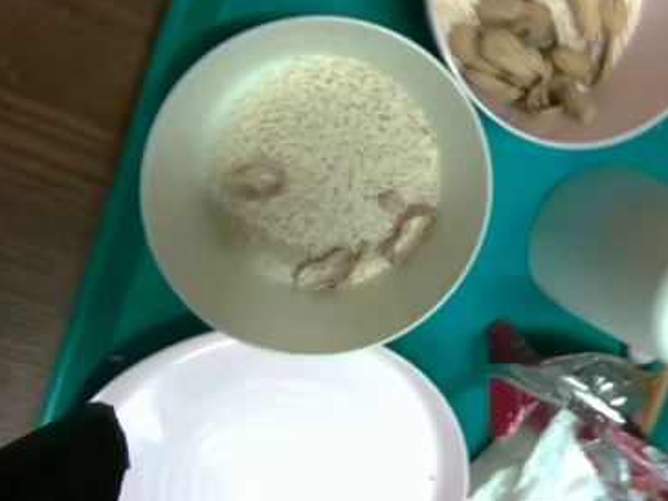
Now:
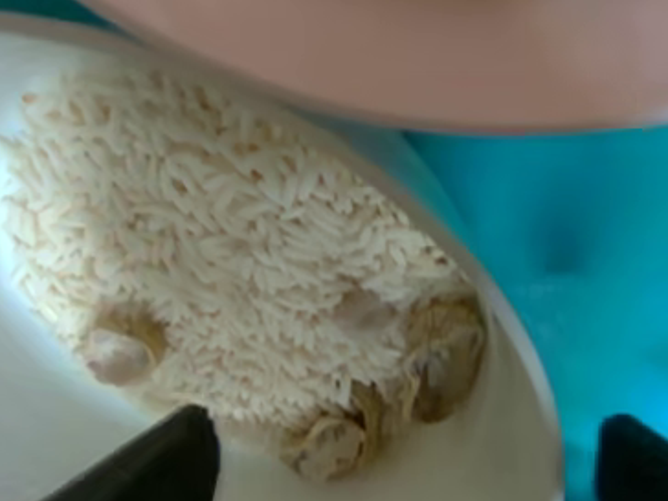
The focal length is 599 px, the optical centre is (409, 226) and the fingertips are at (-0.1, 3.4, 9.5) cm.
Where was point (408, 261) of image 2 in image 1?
[418, 185]
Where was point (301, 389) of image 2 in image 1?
[335, 233]
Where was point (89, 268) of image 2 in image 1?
[267, 138]
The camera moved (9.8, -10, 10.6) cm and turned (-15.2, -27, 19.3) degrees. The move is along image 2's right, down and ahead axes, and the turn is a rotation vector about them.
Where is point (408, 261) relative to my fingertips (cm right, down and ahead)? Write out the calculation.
Match in image 1: (418, 185)
Lens distortion: small
Corrected for the turn = (418, 185) rotated by (15.2, 27, -19.3) degrees = (683, -53)
Disparity in y = -53 − 261 = -314 px
Pixels from centre = -53 − 226 = -279 px
Depth = (focal length × move down − pixels from centre × move ahead) / disparity = (599 × (-10) − (-279) × 10.6) / (-314) = (-5990 − (-2957.4)) / (-314) = -3032.6 / (-314) = 9.7 cm
Right of the camera = (x − centre x) × depth / focal length = (408 − 409) × 9.7 / 599 = 0.0 cm
Down from the camera = (y − centre y) × depth / focal length = (261 − 226) × 9.7 / 599 = 0.6 cm
Offset = (right, down, depth) − fingertips = (0.0, 0.6, 9.7) − (-0.1, 3.4, 9.5) = (0.1, -2.8, 0.2) cm
Between the fingers? no
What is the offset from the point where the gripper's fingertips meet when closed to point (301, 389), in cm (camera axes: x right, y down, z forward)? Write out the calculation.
Match in image 1: (335, 233)
Lens distortion: small
Corrected for the turn = (335, 233) rotated by (15.2, 27, -19.3) degrees = (603, 42)
Disparity in y = 42 − 389 = -347 px
Pixels from centre = 42 − 226 = -184 px
Depth = (focal length × move down − pixels from centre × move ahead) / disparity = (599 × (-10) − (-184) × 10.6) / (-347) = (-5990 − (-1950.4)) / (-347) = -4039.6 / (-347) = 11.6 cm
Right of the camera = (x − centre x) × depth / focal length = (301 − 409) × 11.6 / 599 = -2.1 cm
Down from the camera = (y − centre y) × depth / focal length = (389 − 226) × 11.6 / 599 = 3.2 cm
Offset = (right, down, depth) − fingertips = (-2.1, 3.2, 11.6) − (-0.1, 3.4, 9.5) = (-2.0, -0.2, 2.1) cm
Between the fingers? no
